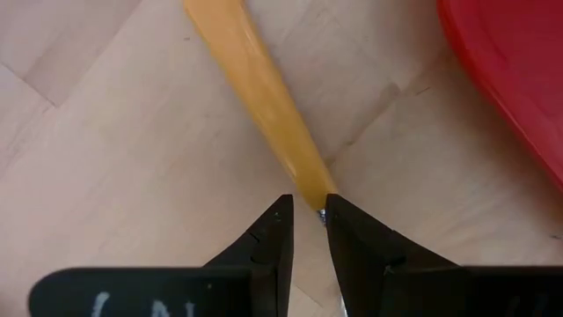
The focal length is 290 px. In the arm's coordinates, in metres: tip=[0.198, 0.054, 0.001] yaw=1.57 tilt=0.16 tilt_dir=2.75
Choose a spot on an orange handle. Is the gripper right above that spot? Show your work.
Orange handle: at (310, 187)
Where the gripper would land: (308, 206)
Offset right in the image ≈ 0.000 m
Offset up in the image ≈ 0.008 m
Image right, in the arm's axes = (cos(yaw), sin(yaw)) = (cos(1.57), sin(1.57)) = (0.001, 1.000)
Image up, in the arm's axes = (-sin(yaw), cos(yaw)) = (-1.000, 0.001)
Move = offset right · image right + offset up · image up = 0.000 · (0.001, 1.000) + 0.008 · (-1.000, 0.001) = (-0.008, 0.000) m
New position = tip + move = (0.198, 0.054) + (-0.008, 0.000) = (0.190, 0.054) m
Distance to move = √((-0.008)² + 0.000²) = 0.008 m
Lined up (within 0.02 m)? 0.008 < 0.02, so yes
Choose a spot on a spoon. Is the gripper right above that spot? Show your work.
Spoon: at (263, 97)
Where the gripper would land: (308, 206)
Offset right in the image ≈ -0.017 m
Offset up in the image ≈ 0.043 m
Image right, in the arm's axes = (cos(yaw), sin(yaw)) = (cos(1.57), sin(1.57)) = (0.001, 1.000)
Image up, in the arm's axes = (-sin(yaw), cos(yaw)) = (-1.000, 0.001)
Move = offset right · image right + offset up · image up = -0.017 · (0.001, 1.000) + 0.043 · (-1.000, 0.001) = (-0.043, -0.017) m
New position = tip + move = (0.198, 0.054) + (-0.043, -0.017) = (0.155, 0.037) m
Distance to move = √((-0.043)² + (-0.017)²) = 0.046 m
Lined up (within 0.02 m)? 0.046 ≥ 0.02, so no
